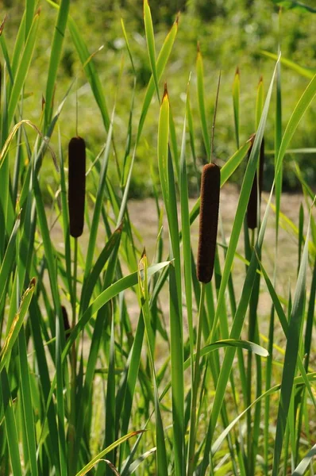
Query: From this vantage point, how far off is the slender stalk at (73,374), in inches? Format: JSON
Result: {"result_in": 77.4}
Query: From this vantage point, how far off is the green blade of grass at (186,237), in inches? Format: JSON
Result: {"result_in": 67.2}
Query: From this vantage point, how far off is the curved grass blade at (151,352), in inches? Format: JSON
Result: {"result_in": 66.5}
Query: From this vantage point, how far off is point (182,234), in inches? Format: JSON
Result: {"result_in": 67.9}
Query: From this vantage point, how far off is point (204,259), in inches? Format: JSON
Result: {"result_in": 66.8}
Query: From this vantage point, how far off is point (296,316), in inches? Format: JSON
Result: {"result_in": 65.9}
